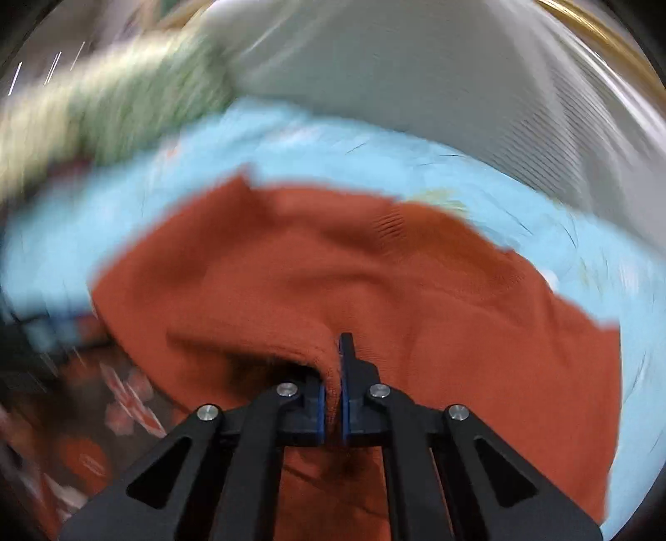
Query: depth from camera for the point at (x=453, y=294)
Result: 20.3 cm
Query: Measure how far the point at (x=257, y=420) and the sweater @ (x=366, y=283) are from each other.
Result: 14.4 cm
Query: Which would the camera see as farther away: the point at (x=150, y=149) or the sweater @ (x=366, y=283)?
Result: the point at (x=150, y=149)
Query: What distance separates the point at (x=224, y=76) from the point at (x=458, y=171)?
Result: 53.8 cm
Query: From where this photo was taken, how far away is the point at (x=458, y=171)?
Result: 35.5 cm
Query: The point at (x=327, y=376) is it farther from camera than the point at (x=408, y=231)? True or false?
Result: false
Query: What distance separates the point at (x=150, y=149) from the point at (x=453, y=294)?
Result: 58.4 cm
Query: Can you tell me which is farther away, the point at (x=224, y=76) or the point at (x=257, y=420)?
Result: the point at (x=224, y=76)
